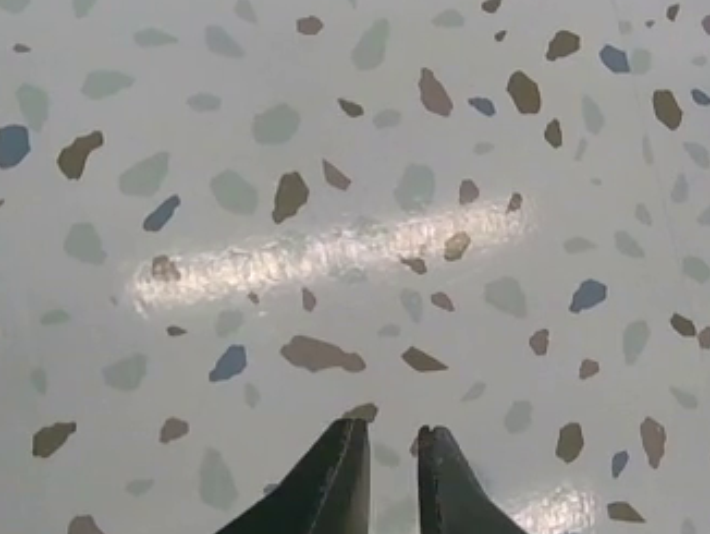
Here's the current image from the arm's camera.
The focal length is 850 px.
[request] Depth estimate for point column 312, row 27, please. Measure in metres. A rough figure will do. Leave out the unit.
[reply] 0.33
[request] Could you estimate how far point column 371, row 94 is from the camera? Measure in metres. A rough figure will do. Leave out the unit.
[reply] 0.33
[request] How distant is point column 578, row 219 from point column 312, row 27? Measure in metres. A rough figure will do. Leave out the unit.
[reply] 0.13
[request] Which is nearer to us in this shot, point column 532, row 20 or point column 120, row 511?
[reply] point column 120, row 511
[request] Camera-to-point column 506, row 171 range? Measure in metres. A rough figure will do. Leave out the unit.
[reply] 0.34
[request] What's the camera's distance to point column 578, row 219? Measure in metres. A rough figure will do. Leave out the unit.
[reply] 0.35
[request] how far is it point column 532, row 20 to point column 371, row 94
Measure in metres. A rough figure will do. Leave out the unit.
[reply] 0.08
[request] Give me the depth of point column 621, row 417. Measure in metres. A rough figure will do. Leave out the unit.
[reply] 0.34
